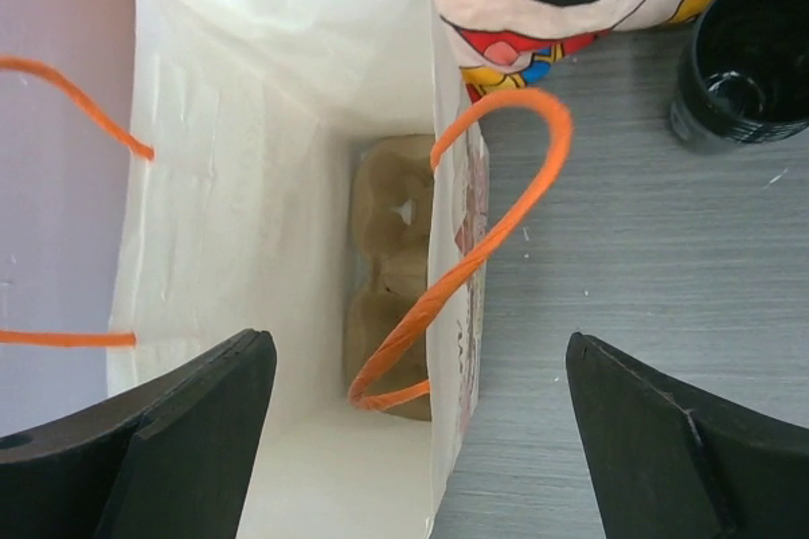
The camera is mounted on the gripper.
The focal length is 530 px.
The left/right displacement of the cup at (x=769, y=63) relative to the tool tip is 22.8 cm right.
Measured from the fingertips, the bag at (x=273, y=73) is 18.5 cm away.
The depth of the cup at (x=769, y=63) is 34.4 cm.
